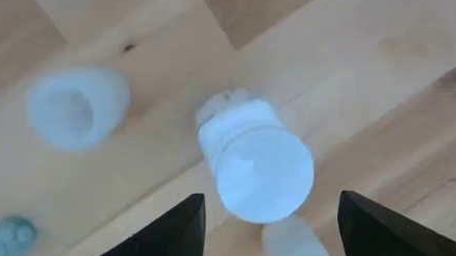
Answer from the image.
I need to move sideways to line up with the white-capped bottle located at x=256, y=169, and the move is 4 mm left.
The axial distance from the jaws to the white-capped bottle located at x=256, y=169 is 22 mm.
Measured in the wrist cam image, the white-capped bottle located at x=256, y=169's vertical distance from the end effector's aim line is 4 mm up.
